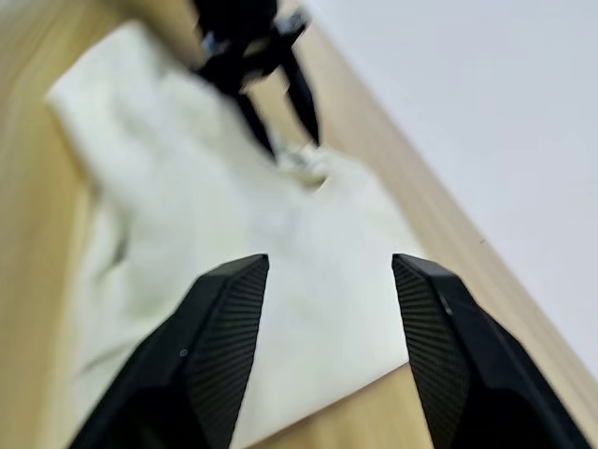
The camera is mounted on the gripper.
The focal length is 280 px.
Hey, which is nearer the camera, point (219, 318) or point (270, 26)?
1: point (219, 318)
2: point (270, 26)
1
Is point (246, 103) or is point (245, 265) the farther one from the camera?
1: point (245, 265)
2: point (246, 103)
2
Where along the depth axis is point (417, 350), counting from the camera?
1: 35 centimeters
2: 21 centimeters
3: 13 centimeters
4: 8 centimeters
4
is point (222, 39) behind point (206, 318) depth-wise
1: Yes
2: No
1
Tell me how far it is between point (270, 26) and point (246, 103).
1: 3 centimeters
2: 2 centimeters
3: 6 centimeters
4: 1 centimeter
3
Find the distance between point (245, 265) and point (417, 350).
1: 5 centimeters
2: 10 centimeters
1
